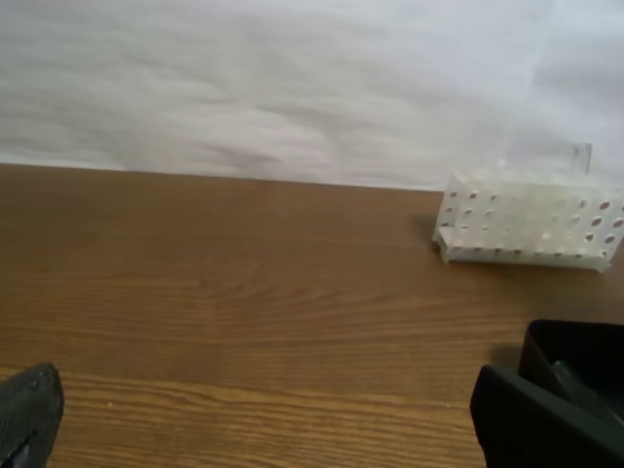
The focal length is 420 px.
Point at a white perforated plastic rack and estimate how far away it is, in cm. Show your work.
Location: (534, 219)
Endpoints: (534, 262), (539, 174)
Span in the image = √((539 - 534)² + (262 - 174)²) = 88 px
Actual span ≈ 9.7 cm
Distance from the camera = focal length · actual span / span in the image = 420 · 9.7 / 88 = 46.3 cm
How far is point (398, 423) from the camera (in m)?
0.29
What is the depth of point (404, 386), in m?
0.32
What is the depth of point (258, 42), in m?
0.55
